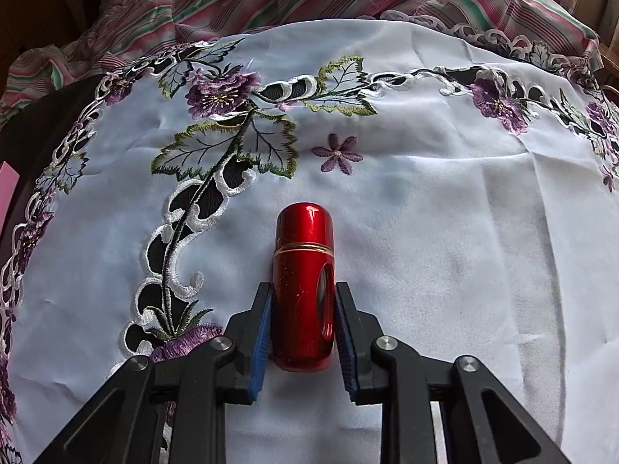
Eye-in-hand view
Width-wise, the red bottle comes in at 2.4 cm.
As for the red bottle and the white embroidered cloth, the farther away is the white embroidered cloth.
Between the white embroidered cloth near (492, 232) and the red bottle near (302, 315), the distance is 11.2 cm.
